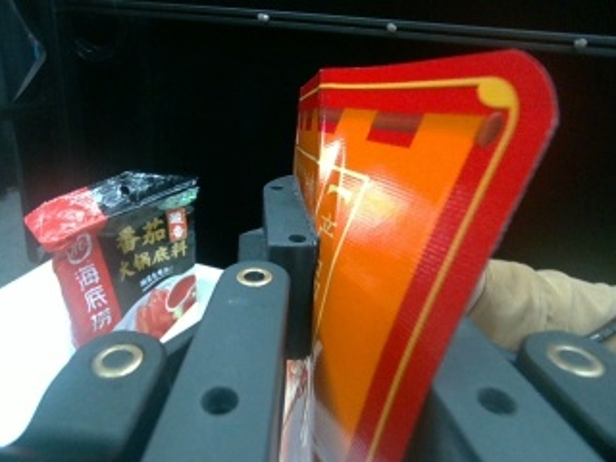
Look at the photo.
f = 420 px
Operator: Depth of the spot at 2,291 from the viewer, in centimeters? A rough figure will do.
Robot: 52 centimeters.
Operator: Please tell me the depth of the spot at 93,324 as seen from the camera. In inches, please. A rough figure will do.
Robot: 13 inches.
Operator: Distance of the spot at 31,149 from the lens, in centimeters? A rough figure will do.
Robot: 130 centimeters.
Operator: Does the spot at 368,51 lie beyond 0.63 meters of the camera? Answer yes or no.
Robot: Yes.
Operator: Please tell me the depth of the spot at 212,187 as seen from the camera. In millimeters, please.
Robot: 1337 millimeters.
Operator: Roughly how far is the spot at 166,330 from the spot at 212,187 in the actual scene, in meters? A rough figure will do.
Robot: 0.98 meters.
